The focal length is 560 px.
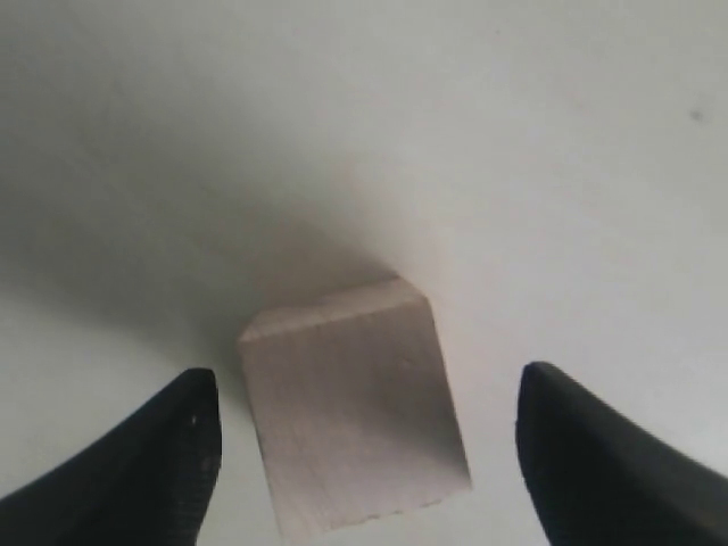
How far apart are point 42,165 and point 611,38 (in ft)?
0.488

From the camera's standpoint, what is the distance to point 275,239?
146 mm

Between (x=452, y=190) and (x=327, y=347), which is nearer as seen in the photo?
(x=327, y=347)

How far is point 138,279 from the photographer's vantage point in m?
0.145

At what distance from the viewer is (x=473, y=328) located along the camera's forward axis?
150 mm

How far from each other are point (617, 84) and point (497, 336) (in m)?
0.073

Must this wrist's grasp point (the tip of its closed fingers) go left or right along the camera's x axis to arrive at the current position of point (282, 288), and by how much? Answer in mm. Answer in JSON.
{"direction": "left", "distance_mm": 22}

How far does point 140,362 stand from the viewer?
147mm

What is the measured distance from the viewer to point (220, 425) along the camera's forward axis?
11.9 cm

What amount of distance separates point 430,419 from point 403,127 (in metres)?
0.074

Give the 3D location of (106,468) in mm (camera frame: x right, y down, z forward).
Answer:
(-35, 30, 78)

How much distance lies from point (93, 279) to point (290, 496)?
7.7 cm

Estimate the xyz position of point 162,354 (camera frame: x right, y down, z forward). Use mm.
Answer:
(-52, 27, 147)

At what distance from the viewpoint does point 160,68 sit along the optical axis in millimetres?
142

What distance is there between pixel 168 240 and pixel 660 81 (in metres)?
0.134

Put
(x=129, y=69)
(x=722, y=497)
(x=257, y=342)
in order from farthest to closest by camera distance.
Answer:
(x=129, y=69), (x=257, y=342), (x=722, y=497)

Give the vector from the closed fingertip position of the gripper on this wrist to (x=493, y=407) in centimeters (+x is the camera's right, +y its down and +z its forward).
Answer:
(3.4, 0.8, 3.2)

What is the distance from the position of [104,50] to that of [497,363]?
129 millimetres

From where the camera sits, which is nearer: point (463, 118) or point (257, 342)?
point (257, 342)

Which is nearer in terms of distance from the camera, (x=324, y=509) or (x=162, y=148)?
(x=324, y=509)

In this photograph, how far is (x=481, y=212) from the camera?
148 mm

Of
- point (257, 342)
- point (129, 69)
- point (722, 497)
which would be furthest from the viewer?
point (129, 69)

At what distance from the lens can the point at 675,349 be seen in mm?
153

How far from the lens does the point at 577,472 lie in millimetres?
92

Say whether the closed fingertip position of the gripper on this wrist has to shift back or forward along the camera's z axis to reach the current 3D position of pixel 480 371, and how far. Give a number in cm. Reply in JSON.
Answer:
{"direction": "forward", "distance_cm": 3.1}

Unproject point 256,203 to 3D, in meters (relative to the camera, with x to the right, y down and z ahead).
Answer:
(-0.027, -0.013, 0.145)

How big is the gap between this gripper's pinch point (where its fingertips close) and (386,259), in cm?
4.2
